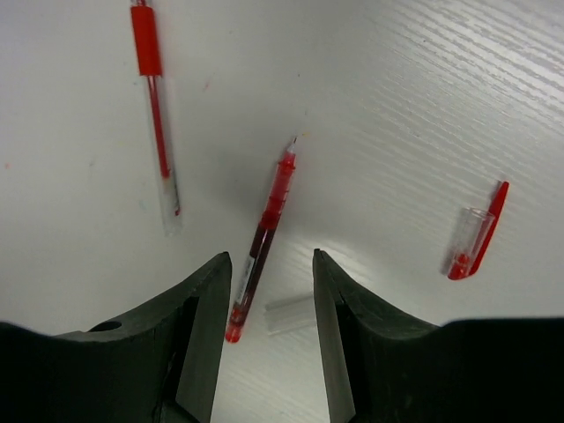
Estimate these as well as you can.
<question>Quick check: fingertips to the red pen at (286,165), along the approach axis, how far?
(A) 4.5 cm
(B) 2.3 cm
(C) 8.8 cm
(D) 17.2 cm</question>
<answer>A</answer>
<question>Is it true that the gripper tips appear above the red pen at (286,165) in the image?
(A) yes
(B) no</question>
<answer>B</answer>
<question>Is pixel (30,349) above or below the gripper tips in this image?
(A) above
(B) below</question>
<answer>B</answer>
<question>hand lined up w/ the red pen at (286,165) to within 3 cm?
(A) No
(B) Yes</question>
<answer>B</answer>
